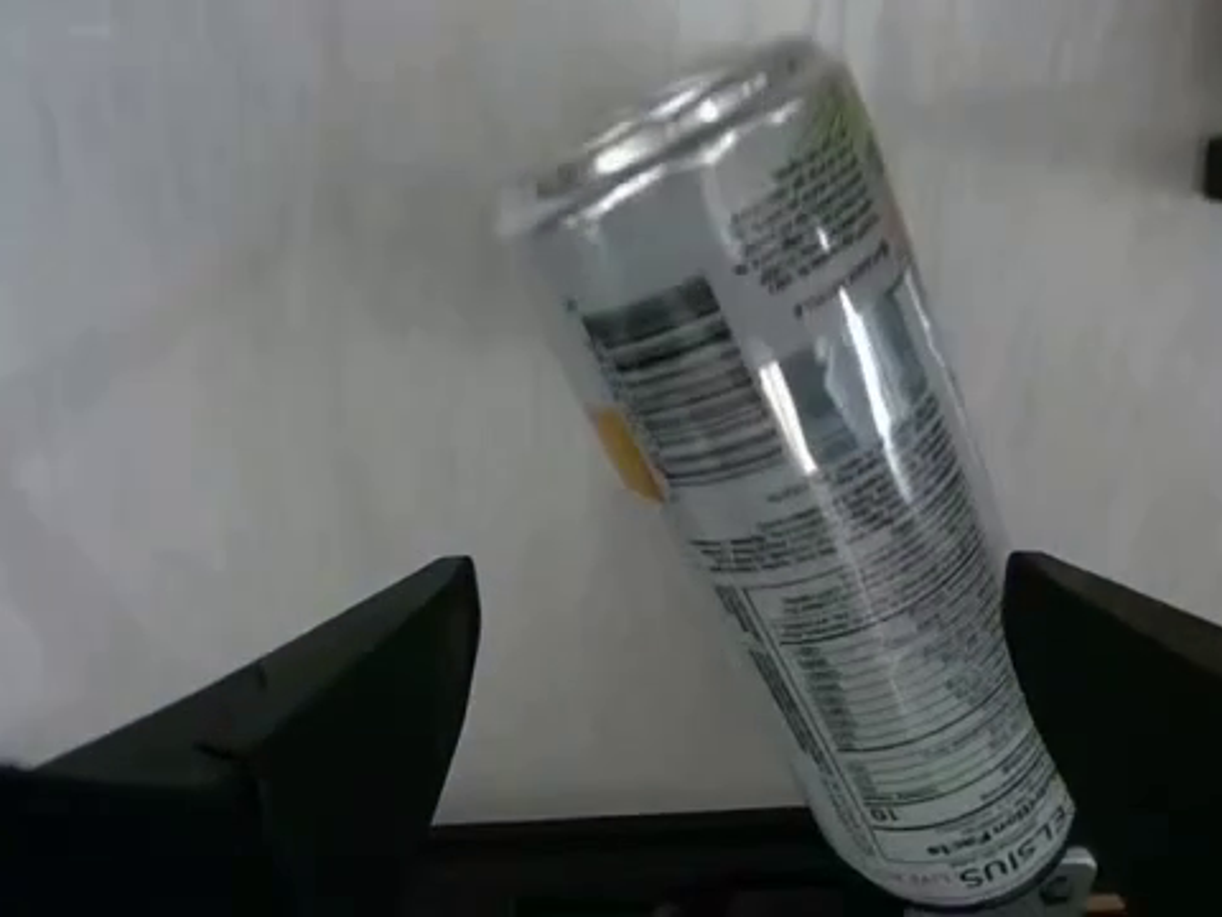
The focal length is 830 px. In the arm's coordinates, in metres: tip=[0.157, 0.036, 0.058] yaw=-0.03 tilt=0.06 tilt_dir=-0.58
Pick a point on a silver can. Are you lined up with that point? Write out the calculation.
Silver can: at (780, 485)
Where the gripper would land: (735, 523)
Error right in the picture ≈ 0.007 m
Error up in the picture ≈ 0.007 m
Picture right, in the arm's axes = (cos(yaw), sin(yaw)) = (cos(-0.03), sin(-0.03)) = (1.000, -0.030)
Picture up, in the arm's axes = (-sin(yaw), cos(yaw)) = (0.030, 1.000)
Move = error right × picture right + error up × picture up = 0.007 × (1.000, -0.030) + 0.007 × (0.030, 1.000) = (0.007, 0.007) m
New position = tip + move = (0.157, 0.036) + (0.007, 0.007) = (0.164, 0.043) m
Distance to move = √(0.007² + 0.007²) = 0.010 m
Lined up (within 0.02 m)? 0.010 < 0.02, so yes
